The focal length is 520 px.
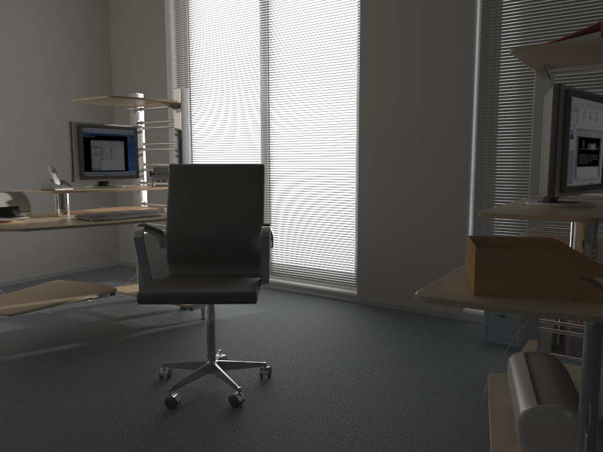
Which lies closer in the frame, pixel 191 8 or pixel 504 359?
pixel 504 359

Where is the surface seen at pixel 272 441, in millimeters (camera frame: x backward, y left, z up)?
(-1985, 109, -818)

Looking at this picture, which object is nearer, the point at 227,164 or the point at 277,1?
the point at 227,164

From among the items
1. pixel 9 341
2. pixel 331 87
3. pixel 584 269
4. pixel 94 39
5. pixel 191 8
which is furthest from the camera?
pixel 94 39

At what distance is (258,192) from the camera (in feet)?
8.59

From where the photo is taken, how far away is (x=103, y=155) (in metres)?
3.40

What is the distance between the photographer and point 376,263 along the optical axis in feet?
12.6

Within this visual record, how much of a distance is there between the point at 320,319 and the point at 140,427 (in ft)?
5.40

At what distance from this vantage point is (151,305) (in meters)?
3.87

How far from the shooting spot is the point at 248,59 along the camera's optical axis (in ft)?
14.8

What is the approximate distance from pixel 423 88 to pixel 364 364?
188cm

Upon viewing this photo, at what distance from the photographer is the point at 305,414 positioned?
7.22ft

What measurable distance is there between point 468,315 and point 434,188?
34.9 inches

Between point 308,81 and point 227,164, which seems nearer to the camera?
point 227,164

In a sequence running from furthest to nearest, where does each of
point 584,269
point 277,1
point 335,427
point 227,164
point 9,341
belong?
point 277,1 → point 9,341 → point 227,164 → point 335,427 → point 584,269

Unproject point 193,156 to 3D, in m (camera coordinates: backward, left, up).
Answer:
(-4.86, 1.01, 0.64)

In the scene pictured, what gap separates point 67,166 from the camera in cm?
493

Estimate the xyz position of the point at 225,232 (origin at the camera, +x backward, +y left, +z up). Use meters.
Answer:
(-2.57, 0.37, -0.03)

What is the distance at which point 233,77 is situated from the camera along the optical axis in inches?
176

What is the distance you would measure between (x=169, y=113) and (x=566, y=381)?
4212 mm

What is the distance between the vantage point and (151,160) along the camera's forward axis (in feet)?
16.6

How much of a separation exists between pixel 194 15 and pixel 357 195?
2279mm

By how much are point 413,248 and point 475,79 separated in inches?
47.0
